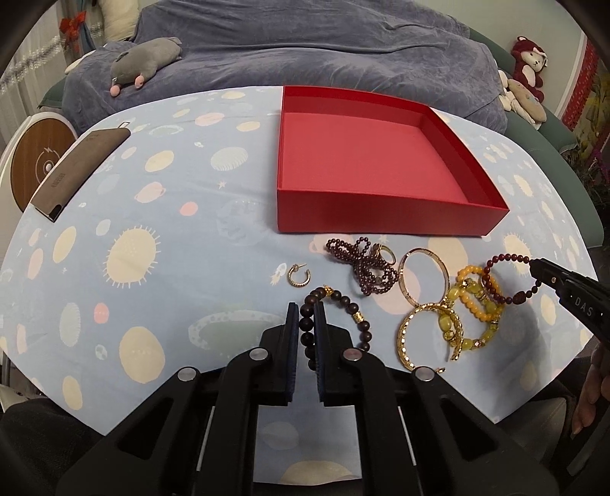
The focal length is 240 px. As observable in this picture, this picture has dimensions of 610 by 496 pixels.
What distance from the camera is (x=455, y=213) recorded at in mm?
182

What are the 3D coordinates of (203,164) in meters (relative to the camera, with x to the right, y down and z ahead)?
(-0.123, -0.100, 0.251)

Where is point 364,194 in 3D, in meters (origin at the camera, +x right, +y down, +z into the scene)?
(0.042, -0.039, 0.162)

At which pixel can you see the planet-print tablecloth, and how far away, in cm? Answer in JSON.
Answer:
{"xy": [152, 214], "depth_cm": 20.7}

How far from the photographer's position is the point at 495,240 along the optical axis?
22.4 centimetres

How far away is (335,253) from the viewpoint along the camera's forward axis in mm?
187

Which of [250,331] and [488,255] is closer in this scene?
[250,331]

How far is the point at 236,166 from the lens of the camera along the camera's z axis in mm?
250

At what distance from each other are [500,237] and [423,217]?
6.12 inches

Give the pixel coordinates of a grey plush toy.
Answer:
[145,65]

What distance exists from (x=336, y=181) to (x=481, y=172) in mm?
184

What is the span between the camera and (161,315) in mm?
156

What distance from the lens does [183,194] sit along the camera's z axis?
223 millimetres

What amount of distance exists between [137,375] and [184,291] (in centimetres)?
8.3

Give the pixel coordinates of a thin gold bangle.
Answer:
(425,275)

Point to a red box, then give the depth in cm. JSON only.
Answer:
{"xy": [381, 214], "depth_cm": 18.3}

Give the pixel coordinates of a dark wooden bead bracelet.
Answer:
[335,324]

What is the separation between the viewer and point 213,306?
0.544 feet

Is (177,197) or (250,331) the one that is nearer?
(250,331)

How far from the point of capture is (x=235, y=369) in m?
0.066

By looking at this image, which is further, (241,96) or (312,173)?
(241,96)

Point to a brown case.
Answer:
(76, 172)

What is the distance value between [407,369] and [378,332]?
38 millimetres
